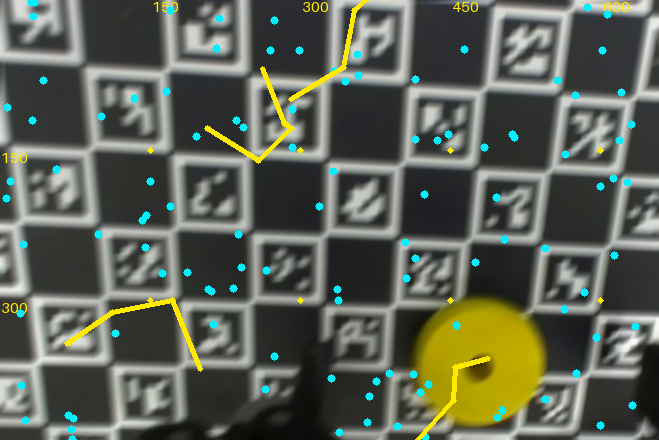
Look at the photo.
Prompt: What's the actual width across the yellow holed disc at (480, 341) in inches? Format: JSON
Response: {"value_in": 1.4}

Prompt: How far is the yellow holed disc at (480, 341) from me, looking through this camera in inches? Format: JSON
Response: {"value_in": 6.2}

